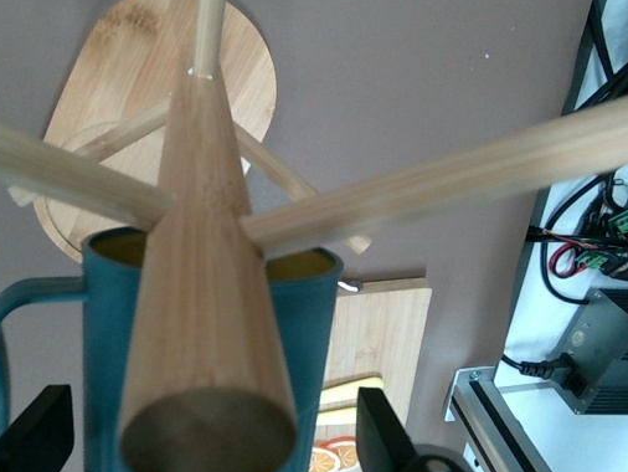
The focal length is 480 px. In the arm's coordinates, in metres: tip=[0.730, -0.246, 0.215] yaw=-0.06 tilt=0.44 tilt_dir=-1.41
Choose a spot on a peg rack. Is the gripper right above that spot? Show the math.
Peg rack: at (196, 214)
Spot straight below the gripper: (198, 169)
Offset right in the image ≈ 0.000 m
Offset up in the image ≈ 0.091 m (measured parallel to the ground, though from here the point appears below the landing spot)
Image right, in the arm's axes = (cos(yaw), sin(yaw)) = (cos(-0.06), sin(-0.06)) = (0.998, -0.060)
Image up, in the arm's axes = (-sin(yaw), cos(yaw)) = (0.060, 0.998)
Move = offset right × image right + offset up × image up = 0.000 × (0.998, -0.060) + 0.091 × (0.060, 0.998) = (0.005, 0.091) m
Target = tip + move = (0.730, -0.246) + (0.005, 0.091) = (0.735, -0.155) m
Distance to move = √(0.005² + 0.091²) = 0.091 m
Lined up (within 0.02 m)? 0.091 ≥ 0.02, so no
